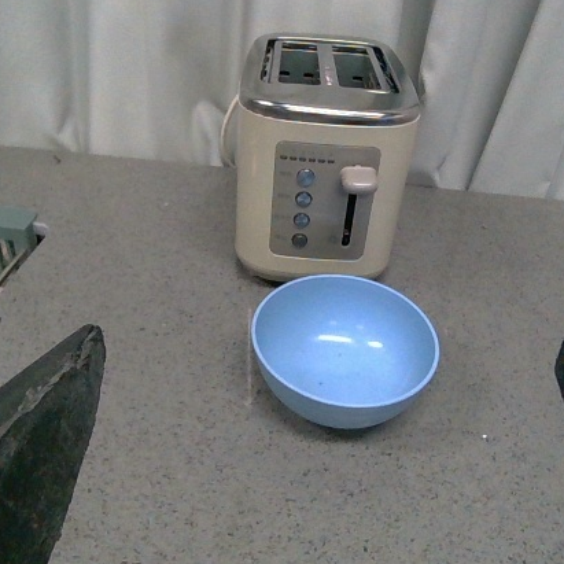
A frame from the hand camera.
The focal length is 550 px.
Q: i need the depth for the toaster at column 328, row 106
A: 42.5 cm
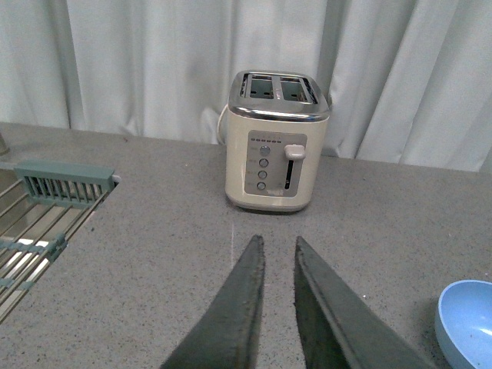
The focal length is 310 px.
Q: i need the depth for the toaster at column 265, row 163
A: 45.8 cm
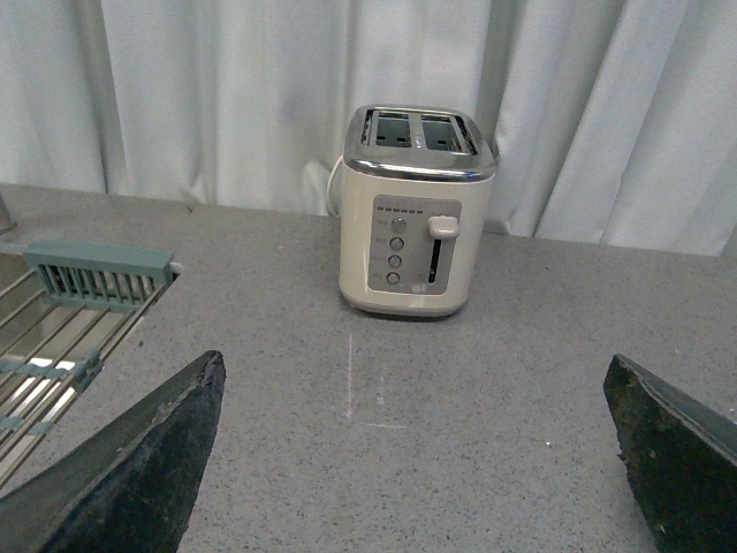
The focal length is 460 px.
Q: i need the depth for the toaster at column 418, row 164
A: 42.4 cm
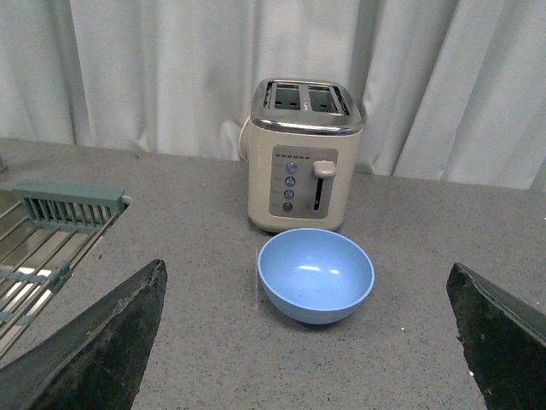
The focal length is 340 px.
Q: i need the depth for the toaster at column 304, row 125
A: 42.4 cm
